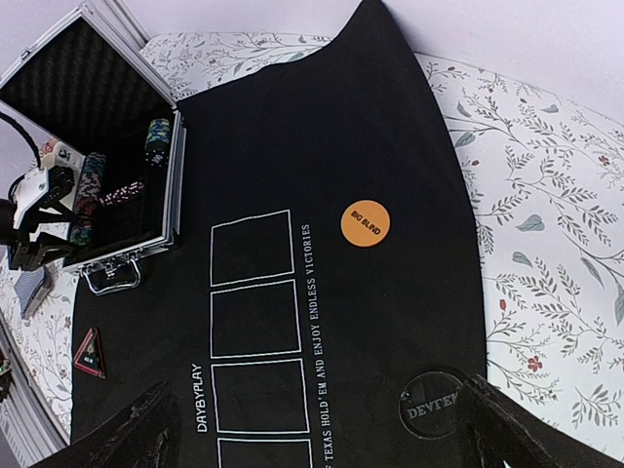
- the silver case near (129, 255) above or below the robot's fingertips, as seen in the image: above
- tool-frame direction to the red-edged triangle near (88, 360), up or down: down
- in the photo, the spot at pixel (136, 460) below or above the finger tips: below
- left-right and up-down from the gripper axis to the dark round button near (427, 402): 95 millimetres right; 146 millimetres down
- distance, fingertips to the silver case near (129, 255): 347 millimetres
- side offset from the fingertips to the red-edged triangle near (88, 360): 296 millimetres left
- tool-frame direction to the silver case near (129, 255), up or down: down
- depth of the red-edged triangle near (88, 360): 344 millimetres
